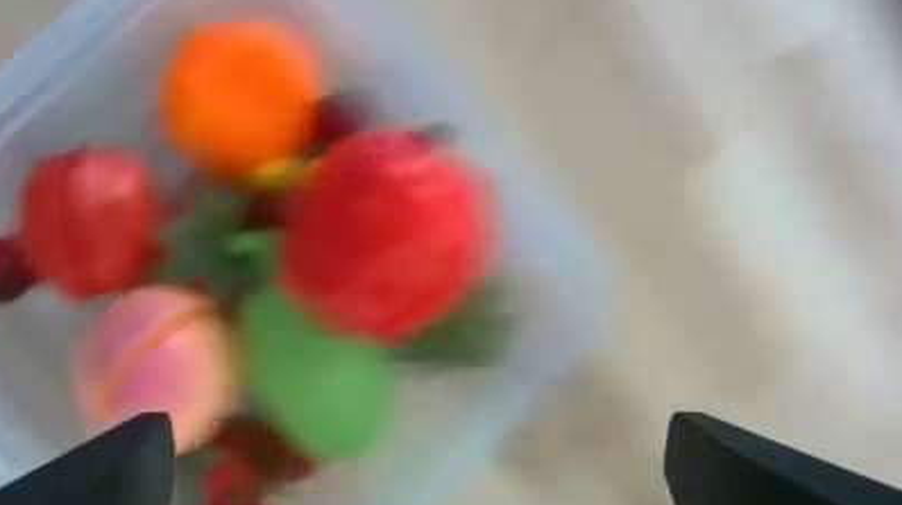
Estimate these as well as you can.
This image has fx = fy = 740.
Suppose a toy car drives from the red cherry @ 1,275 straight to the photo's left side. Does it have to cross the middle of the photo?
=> No.
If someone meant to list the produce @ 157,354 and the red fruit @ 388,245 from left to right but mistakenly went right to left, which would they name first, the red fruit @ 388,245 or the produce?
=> The red fruit.
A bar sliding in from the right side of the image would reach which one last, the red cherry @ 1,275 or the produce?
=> The red cherry.
